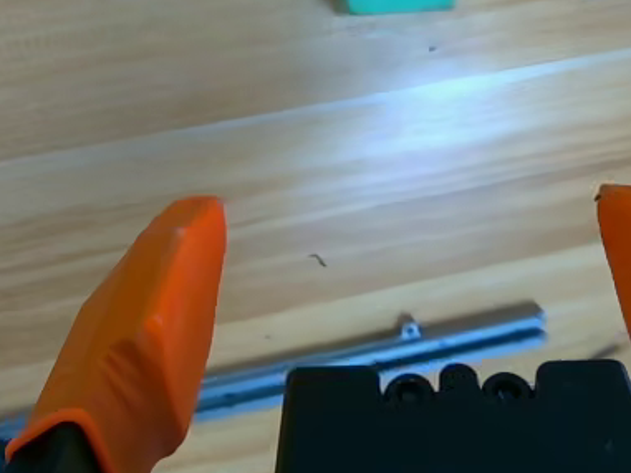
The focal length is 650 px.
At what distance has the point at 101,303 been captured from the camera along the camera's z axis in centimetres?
10.9

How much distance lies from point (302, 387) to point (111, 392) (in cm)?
3.3

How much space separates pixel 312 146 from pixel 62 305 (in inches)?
5.14

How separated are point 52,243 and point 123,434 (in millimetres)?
213

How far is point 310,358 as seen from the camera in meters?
0.316

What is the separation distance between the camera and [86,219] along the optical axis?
0.948ft

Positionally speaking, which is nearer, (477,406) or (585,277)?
(477,406)

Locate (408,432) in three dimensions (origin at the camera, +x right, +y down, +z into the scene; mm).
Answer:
(10, 21, 71)

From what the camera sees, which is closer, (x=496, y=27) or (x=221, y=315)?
(x=496, y=27)

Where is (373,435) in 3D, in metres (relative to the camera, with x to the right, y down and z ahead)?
(0.006, 0.021, 0.071)

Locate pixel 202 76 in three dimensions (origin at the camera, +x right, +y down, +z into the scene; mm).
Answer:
(-47, -67, 273)

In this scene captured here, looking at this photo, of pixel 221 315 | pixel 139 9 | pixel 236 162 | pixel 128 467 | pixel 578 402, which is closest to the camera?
pixel 578 402

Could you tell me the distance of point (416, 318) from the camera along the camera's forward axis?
315 millimetres

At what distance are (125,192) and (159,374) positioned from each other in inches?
7.67

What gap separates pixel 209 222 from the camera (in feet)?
0.437

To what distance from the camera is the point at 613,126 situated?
0.291 m

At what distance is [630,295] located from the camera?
0.120 m

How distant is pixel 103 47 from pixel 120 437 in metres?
0.209

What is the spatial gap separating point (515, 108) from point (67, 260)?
0.209m

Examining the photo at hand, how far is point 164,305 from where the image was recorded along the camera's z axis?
0.107m

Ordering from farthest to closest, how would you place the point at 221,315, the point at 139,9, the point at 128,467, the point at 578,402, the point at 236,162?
the point at 221,315, the point at 236,162, the point at 139,9, the point at 128,467, the point at 578,402

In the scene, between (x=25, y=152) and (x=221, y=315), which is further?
(x=221, y=315)

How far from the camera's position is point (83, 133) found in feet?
0.910
